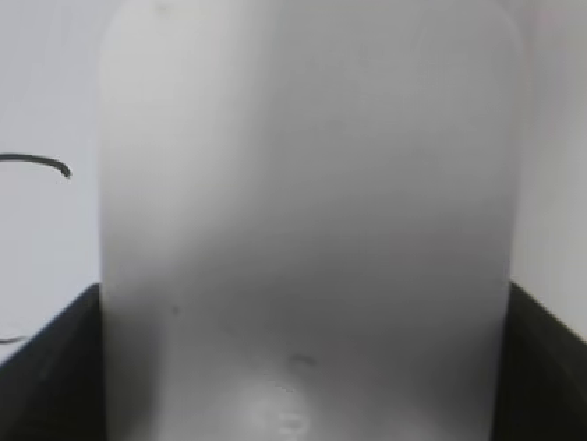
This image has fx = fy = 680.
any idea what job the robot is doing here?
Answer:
It may be wiping dark marks off a pale surface, but the view is too blocked to be sure.
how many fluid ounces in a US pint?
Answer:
16 fluid ounces
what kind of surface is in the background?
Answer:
A plain, pale whitish surface with a couple of short dark marks on the left.
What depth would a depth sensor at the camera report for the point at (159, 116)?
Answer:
9.7cm.
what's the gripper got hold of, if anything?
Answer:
a blurry grey block-like object with rounded corners
